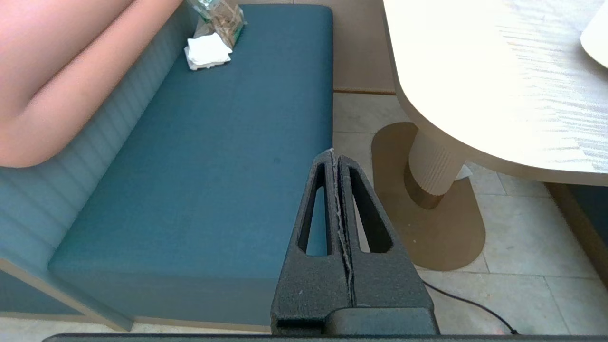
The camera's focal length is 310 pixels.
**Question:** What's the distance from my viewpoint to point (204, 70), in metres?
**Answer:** 0.981 metres.

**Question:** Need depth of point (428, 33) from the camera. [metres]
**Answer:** Its depth is about 0.504 metres.

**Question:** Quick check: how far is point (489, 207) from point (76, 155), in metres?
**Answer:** Straight line: 1.304 metres.

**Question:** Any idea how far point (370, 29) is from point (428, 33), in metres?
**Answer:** Around 0.958 metres, point to point.

